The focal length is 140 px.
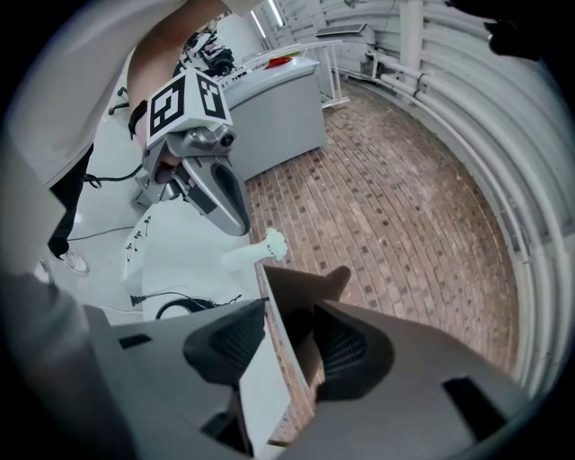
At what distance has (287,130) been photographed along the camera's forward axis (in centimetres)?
70.9

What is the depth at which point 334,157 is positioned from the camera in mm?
880

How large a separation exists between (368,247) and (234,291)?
71.0 cm

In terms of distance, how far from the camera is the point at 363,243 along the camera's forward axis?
0.668 m

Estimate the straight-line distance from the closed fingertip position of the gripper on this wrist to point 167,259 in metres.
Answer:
0.457

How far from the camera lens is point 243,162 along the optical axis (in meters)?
0.839

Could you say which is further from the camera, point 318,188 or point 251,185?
point 251,185

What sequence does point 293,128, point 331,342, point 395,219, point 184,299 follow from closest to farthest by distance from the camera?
point 331,342
point 184,299
point 395,219
point 293,128

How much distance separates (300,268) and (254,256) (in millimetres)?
296

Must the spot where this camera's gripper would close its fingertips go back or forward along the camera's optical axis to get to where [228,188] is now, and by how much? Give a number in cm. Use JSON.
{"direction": "forward", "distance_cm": 6.0}

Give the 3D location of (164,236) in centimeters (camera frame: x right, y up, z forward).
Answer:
(-41.7, -1.9, 36.2)

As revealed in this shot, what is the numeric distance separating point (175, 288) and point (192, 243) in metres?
0.191

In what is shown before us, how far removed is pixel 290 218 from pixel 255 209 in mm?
287

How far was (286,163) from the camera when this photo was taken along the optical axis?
1.005 m

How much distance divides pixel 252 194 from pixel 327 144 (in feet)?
2.335

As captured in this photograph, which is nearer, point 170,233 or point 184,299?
point 184,299

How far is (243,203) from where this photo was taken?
165 millimetres

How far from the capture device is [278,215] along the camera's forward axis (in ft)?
2.904

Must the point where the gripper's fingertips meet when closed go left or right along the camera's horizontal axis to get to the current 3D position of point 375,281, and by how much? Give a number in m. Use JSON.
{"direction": "right", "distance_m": 0.447}

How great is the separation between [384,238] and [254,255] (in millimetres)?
666

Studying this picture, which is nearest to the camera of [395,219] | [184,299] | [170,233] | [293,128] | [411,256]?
[184,299]

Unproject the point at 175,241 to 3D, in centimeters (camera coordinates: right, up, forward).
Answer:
(-40.1, -3.6, 39.8)

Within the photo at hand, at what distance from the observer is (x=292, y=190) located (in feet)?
2.972

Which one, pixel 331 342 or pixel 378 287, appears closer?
pixel 331 342

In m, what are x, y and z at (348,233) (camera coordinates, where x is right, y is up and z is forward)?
(0.326, -0.011, 0.710)

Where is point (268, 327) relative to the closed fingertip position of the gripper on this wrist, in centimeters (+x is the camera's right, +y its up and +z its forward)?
(-11.3, -50.7, 58.0)

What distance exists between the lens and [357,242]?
2.234 feet
